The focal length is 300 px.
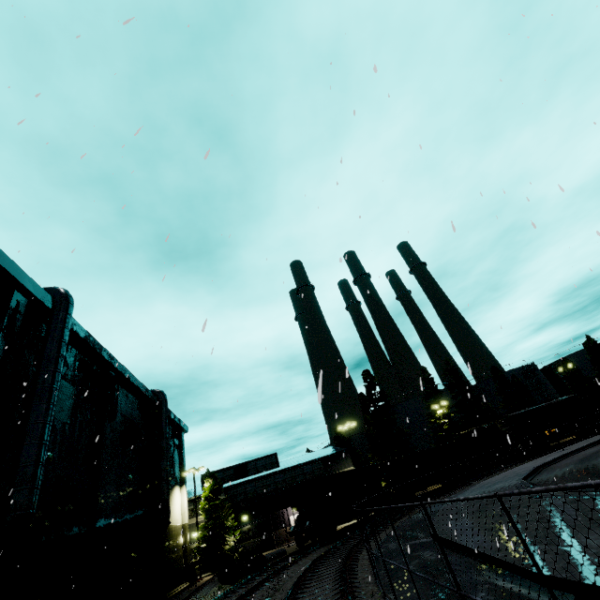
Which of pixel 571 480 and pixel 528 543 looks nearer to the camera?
pixel 528 543

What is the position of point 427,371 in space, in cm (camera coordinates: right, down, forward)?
(2105, 1189, 4972)

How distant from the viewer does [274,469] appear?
1676 inches

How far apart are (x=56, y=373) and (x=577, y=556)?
1957cm

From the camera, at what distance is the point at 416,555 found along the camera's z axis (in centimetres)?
1170

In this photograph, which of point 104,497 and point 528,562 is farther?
point 104,497

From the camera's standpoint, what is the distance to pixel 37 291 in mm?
15742

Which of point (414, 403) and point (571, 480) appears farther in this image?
point (414, 403)

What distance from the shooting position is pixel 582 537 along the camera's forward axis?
743 cm

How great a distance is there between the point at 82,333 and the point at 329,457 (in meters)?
34.4

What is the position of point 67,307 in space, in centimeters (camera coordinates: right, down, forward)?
(-1285, 39, 1655)

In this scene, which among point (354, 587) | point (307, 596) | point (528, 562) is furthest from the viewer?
point (307, 596)

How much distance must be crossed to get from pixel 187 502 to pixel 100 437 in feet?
77.9

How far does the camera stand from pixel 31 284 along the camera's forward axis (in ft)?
50.6

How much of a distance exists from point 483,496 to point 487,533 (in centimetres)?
1073

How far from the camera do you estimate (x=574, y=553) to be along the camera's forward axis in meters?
6.71

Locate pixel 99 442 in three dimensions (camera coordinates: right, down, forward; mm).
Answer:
(-13312, 9447, 19953)

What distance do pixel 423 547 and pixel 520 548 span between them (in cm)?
585

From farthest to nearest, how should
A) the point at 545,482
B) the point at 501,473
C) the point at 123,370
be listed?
the point at 501,473 > the point at 123,370 > the point at 545,482

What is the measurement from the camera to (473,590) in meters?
7.05

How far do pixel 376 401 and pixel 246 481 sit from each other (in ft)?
79.2

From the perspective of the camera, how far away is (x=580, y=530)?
796 centimetres

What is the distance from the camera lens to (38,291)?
1589cm
